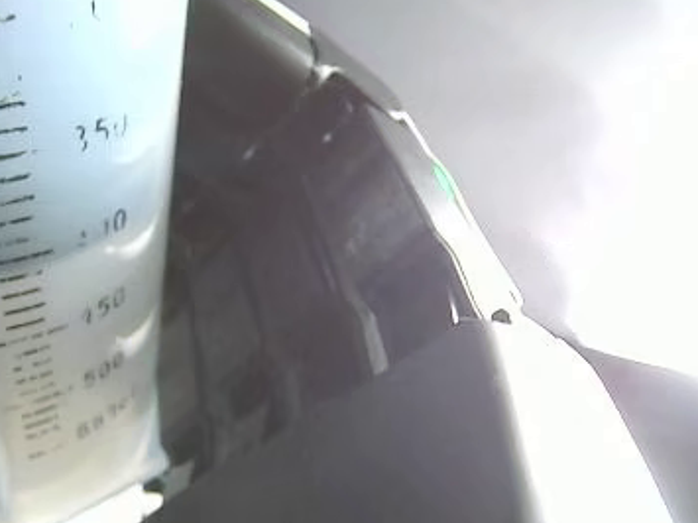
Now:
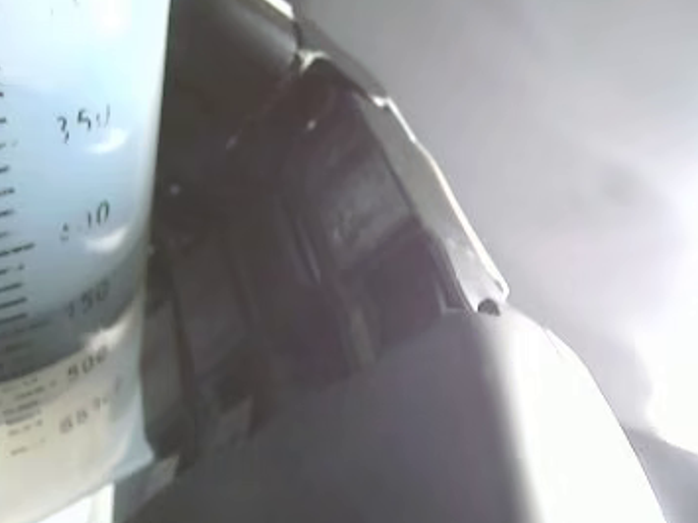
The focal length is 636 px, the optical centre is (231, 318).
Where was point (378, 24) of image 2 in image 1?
out of view
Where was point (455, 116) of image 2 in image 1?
[381, 14]
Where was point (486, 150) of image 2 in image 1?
[415, 51]
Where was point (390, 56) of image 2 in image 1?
out of view
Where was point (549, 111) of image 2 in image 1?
[479, 5]
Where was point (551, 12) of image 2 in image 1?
out of view
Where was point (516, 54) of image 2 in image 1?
out of view
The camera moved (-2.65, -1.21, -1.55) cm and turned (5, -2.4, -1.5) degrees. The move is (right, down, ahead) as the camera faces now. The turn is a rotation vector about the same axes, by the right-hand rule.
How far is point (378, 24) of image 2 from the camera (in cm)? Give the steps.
Same point in image 1: out of view, so can't triangulate
Depth by eye ≈ 31.7 cm
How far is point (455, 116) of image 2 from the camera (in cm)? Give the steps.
Same point in image 1: (381, 14)
Lens distortion: small
Without the rotation = (381, 14) rotated by (-5, 2.4, 1.5) degrees = (410, 81)
Shift in x = 410 − 455 = -45 px
Pixels from centre = 410 − 231 = 179 px
Depth = (focal length × move right − pixels from centre × move ahead) / shift = (636 × (-2.65) − 179 × (-1.55)) / (-45) = (-1685.4 − (-277.45)) / (-45) = -1407.95 / (-45) = 31.3 cm
